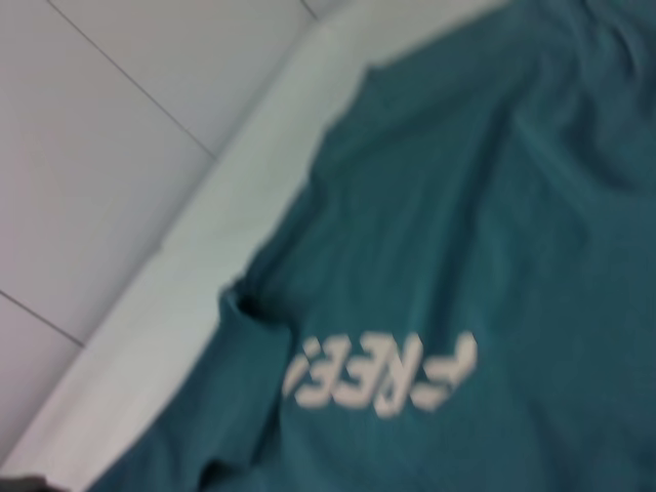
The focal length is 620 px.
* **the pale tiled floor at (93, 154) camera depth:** 95.9 cm.
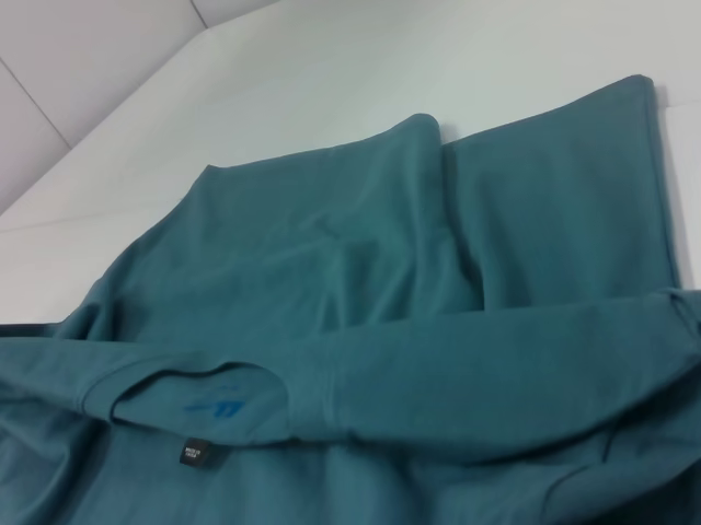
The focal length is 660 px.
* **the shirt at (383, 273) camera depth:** 42.0 cm.
